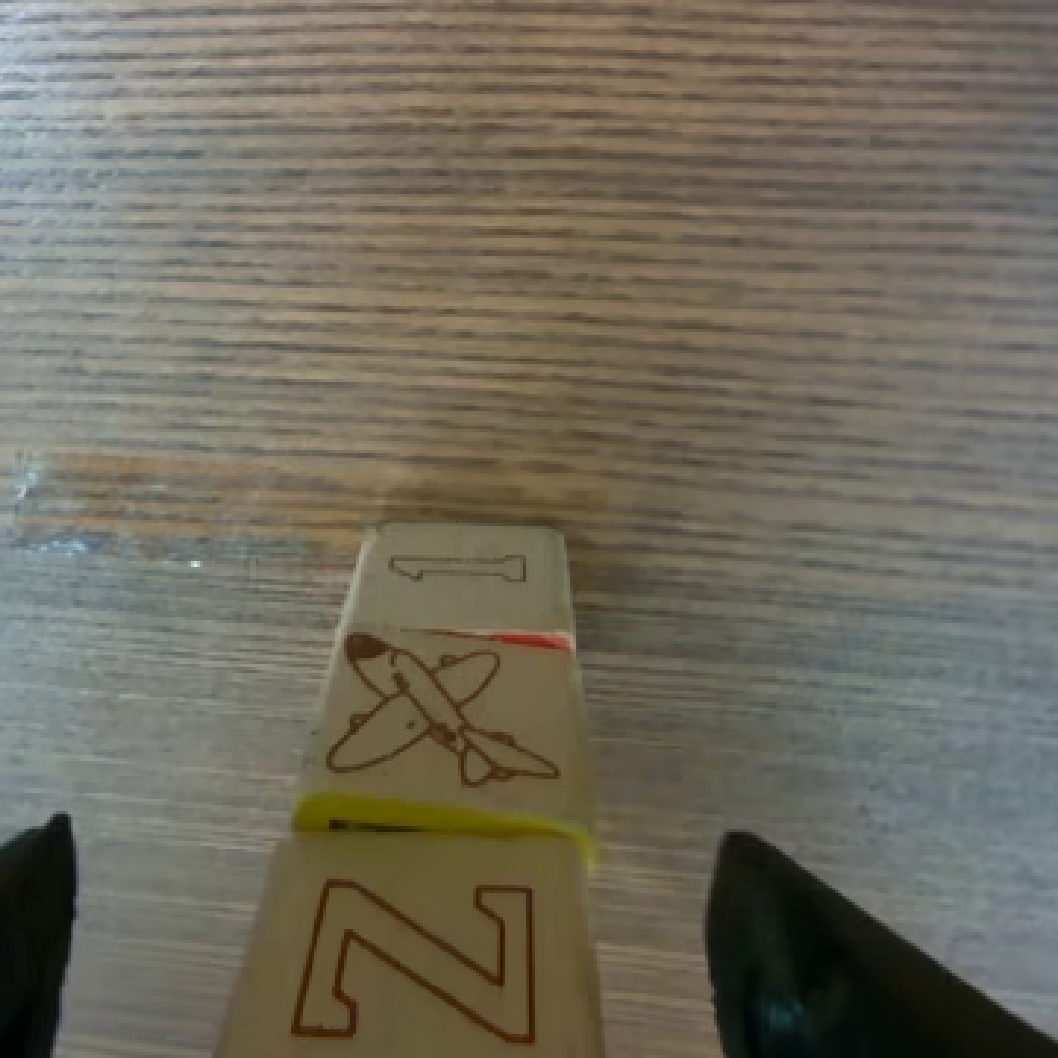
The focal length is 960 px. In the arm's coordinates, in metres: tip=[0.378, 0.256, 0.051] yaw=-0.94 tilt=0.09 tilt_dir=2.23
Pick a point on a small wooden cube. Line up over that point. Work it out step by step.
Small wooden cube: pixel (421, 956)
Where the gripper would land: (427, 586)
Gap right in the image ≈ 0.004 m
Gap up in the image ≈ 0.006 m (as if seen from straight overhead; perspective puts the point's pixel below the landing spot)
Image right, in the arm's axes = (cos(yaw), sin(yaw)) = (cos(-0.94), sin(-0.94)) = (0.590, -0.808)
Image up, in the arm's axes = (-sin(yaw), cos(yaw)) = (0.808, 0.590)
Move = gap right * image right + gap up * image up = 0.004 * (0.590, -0.808) + 0.006 * (0.808, 0.590) = (0.007, 0.000) m
New position = tip + move = (0.378, 0.256) + (0.007, 0.000) = (0.385, 0.256) m
Length of the move = sqrt(0.007^2 + 0.000^2) = 0.007 m
Lined up to begin with (within 0.02 m)? 0.007 < 0.02, so yes
